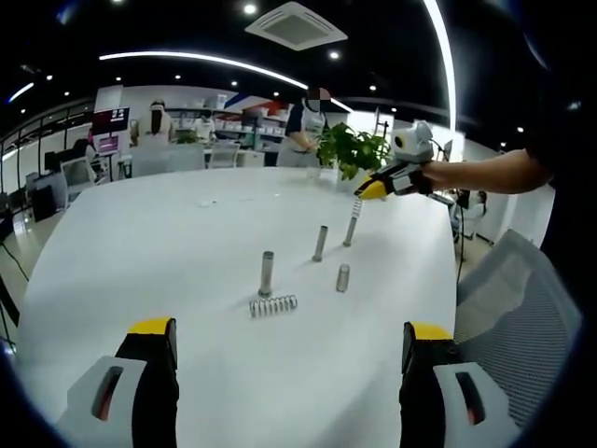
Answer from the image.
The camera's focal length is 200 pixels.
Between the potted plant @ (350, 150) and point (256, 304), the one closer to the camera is point (256, 304).
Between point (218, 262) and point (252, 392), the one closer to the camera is point (252, 392).
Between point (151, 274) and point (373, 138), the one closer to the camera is point (151, 274).
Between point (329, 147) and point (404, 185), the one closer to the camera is point (404, 185).
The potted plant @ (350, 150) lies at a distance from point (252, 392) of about 91.2 centimeters.
